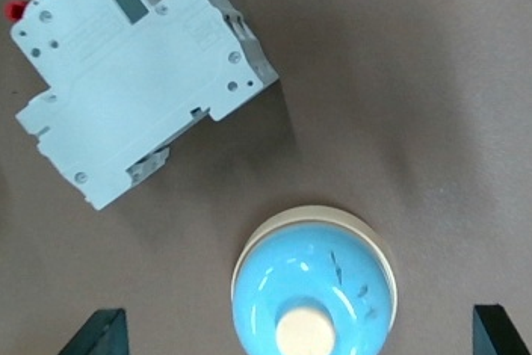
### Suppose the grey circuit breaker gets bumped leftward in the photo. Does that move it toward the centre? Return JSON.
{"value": "no"}

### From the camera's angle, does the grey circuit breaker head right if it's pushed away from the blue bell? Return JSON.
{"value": "no"}

